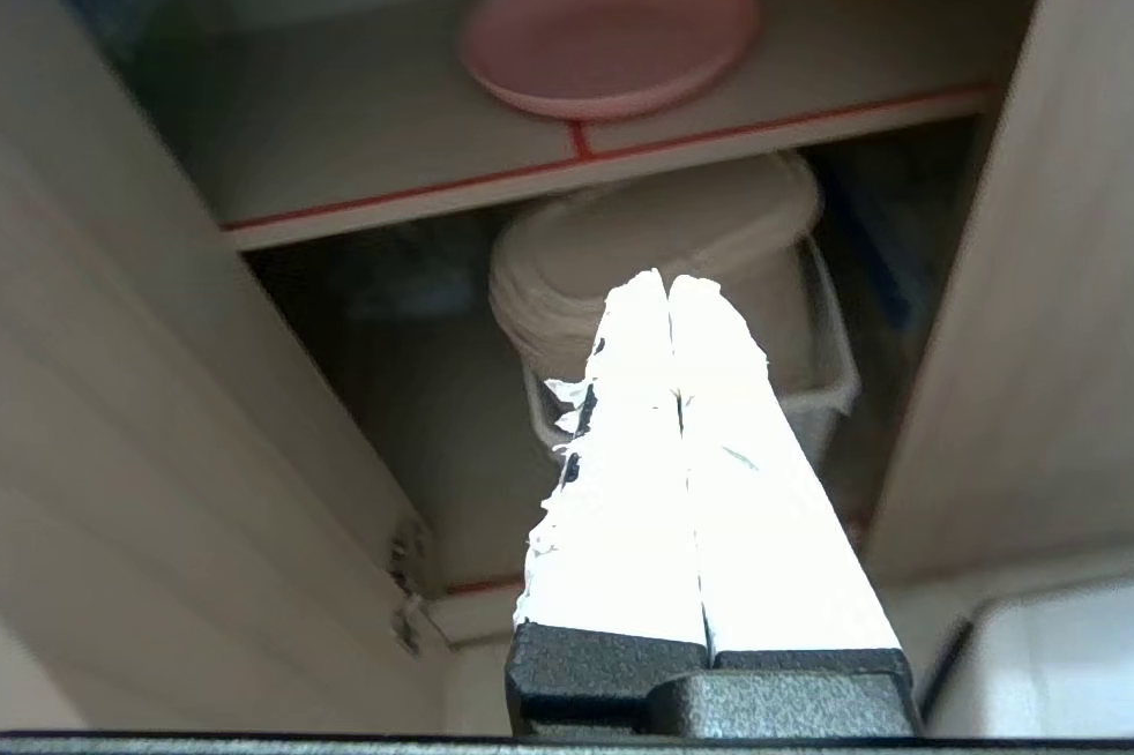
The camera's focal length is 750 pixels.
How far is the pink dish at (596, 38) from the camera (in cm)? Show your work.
True size ≈ 19.4 cm
Edges: (467, 68), (758, 3)
Apparent size = √((758 - 467)² + (68 - 3)²) = 298 px
Distance = focal length × true size / apparent size = 750 × 19.4 / 298 = 48.8 cm
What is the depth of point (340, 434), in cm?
56.1
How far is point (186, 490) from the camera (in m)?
0.358
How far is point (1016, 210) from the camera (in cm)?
35.9
